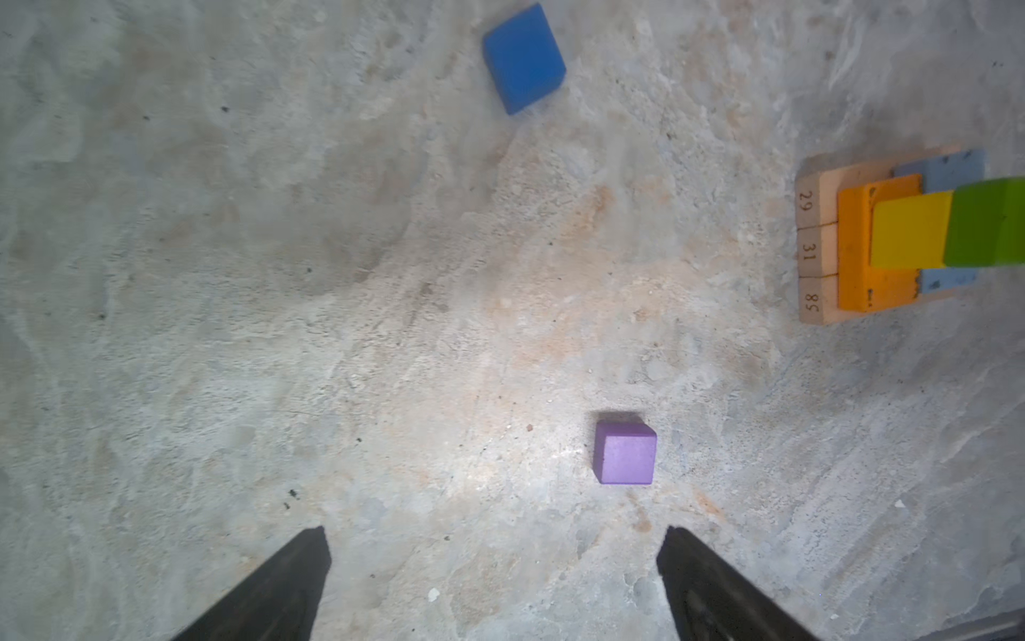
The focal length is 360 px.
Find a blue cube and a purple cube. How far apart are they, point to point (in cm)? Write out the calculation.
Blue cube: pixel (521, 49), depth ≈ 16.4 cm
Purple cube: pixel (624, 442), depth ≈ 20.3 cm
Difference across the image ≈ 18.9 cm
Depth difference = 20.3 - 16.4 = 3.9 cm
Distance = sqrt(difference across the image^2 + depth difference^2) = sqrt(18.9^2 + 3.9^2) = 19.3 cm
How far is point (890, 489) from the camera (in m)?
0.23
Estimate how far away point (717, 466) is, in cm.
22.1
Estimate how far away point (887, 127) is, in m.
0.19
